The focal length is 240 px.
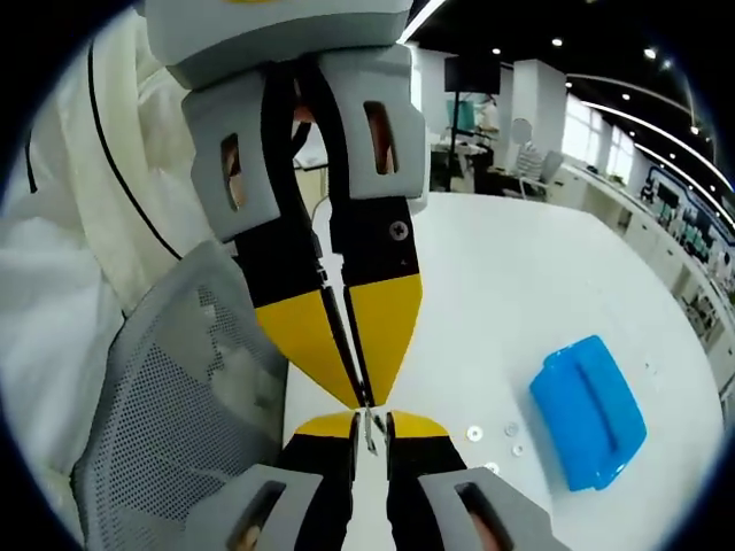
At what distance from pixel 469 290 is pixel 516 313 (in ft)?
0.271

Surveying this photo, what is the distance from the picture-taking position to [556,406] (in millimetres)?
179

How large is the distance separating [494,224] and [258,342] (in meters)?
0.560

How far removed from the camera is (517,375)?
0.242 m

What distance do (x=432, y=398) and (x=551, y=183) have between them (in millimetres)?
2373

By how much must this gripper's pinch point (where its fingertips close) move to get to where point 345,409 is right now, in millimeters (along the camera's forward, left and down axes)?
(101, 30, 55)

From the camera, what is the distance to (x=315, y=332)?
0.223 feet

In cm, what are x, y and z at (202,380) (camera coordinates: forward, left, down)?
(18.7, 16.5, 8.5)

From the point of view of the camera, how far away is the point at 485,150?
179.2 cm

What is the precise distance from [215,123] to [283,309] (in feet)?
0.216

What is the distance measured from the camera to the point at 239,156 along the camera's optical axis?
0.055m

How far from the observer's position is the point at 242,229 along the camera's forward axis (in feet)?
0.202

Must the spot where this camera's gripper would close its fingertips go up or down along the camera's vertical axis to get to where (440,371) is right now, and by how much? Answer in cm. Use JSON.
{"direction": "down", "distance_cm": 2.5}

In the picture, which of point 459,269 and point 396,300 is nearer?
point 396,300

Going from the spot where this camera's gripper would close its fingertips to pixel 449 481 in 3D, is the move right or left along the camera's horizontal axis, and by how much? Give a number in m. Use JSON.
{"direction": "right", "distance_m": 0.017}

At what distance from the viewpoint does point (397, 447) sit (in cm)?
7.1

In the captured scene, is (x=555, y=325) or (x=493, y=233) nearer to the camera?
(x=555, y=325)

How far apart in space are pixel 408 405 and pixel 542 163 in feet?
8.007

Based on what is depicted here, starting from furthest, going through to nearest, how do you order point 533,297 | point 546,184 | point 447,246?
point 546,184
point 447,246
point 533,297

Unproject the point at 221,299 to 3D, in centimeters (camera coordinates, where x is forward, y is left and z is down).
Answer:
(23.4, 16.6, 0.6)

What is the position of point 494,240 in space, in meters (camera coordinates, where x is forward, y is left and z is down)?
(0.469, -0.268, -0.116)

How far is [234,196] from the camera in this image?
0.061 m

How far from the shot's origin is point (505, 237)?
0.483 m

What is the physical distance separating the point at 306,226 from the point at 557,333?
373 mm

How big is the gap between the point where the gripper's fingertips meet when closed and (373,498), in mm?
123

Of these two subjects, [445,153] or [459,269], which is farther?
[445,153]

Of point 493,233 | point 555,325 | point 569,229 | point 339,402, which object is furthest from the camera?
point 569,229
